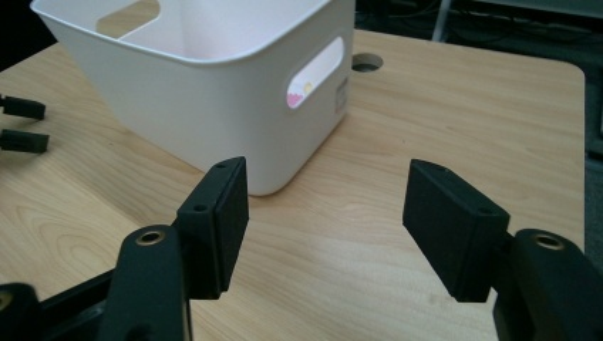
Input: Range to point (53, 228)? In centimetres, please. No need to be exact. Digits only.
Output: 29
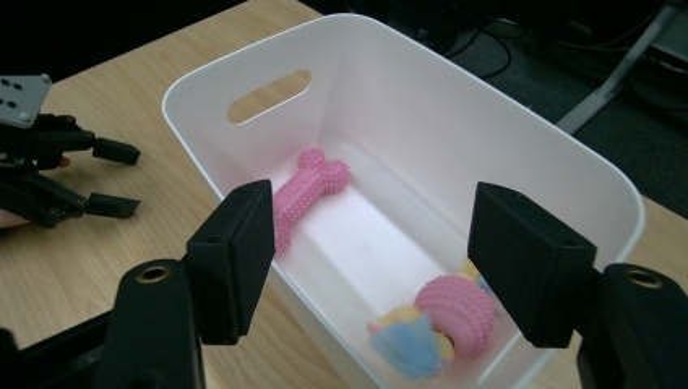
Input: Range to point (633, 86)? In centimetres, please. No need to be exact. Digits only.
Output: 152
